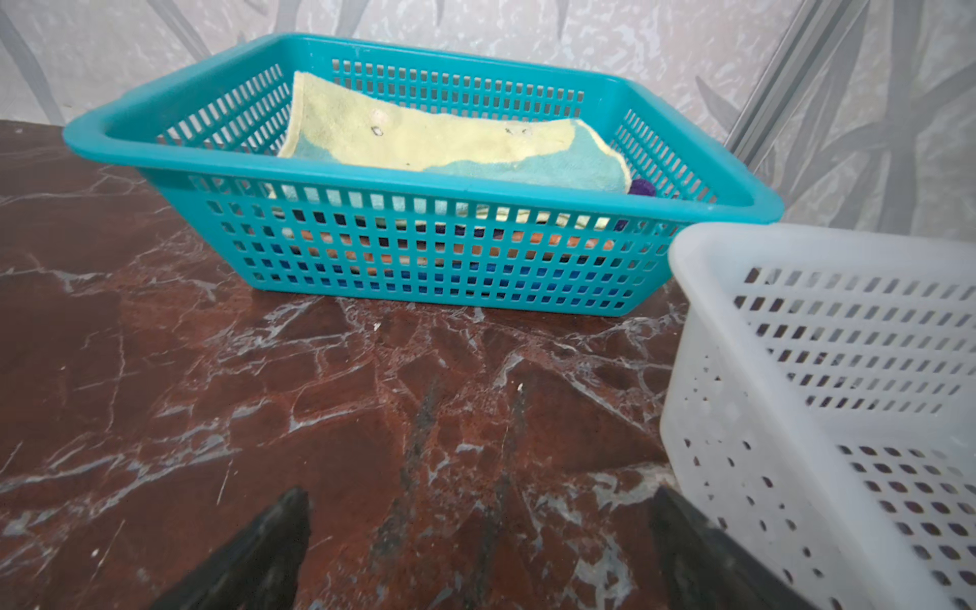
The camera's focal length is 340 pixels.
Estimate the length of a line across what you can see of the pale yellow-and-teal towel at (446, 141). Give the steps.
Actual size ≈ 24.8 cm
Opposite edges: (290, 114), (630, 173)
Apparent size = √((630 − 290)² + (173 − 114)²) = 345 px
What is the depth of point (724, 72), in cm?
37.7
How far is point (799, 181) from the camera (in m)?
0.355
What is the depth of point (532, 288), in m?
0.232
